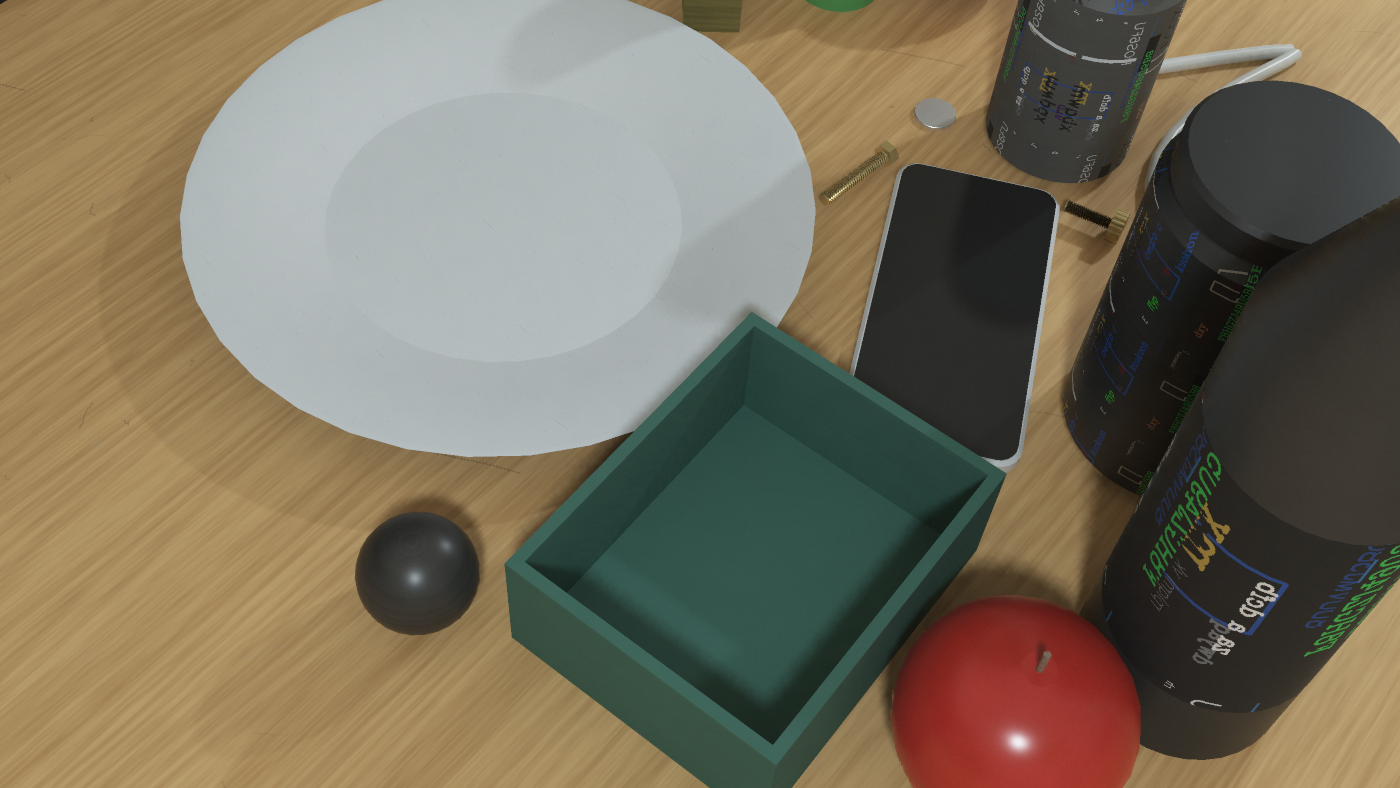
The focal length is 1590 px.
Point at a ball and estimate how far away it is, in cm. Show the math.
Location: (417, 573)
Edge pixels: (355, 573), (479, 573)
Span in the image = 479 - 355 = 124 px
True span ≈ 4.2 cm
Distance from the camera = focal length * true span / span in the image = 1590 * 4.2 / 124 = 53.9 cm
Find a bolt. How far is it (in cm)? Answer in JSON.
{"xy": [1095, 218], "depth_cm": 68.0}
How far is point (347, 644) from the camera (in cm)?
55.8
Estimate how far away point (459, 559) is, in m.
0.539
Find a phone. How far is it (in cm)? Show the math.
Location: (960, 305)
Edge pixels: (868, 297), (1040, 334)
Span in the image = sqrt((1040 - 868)^2 + (334 - 297)^2) = 176 px
True span ≈ 7.1 cm
Distance from the camera = focal length * true span / span in the image = 1590 * 7.1 / 176 = 64.1 cm
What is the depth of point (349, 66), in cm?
70.2
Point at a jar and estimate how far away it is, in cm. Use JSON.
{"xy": [1212, 254], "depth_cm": 50.5}
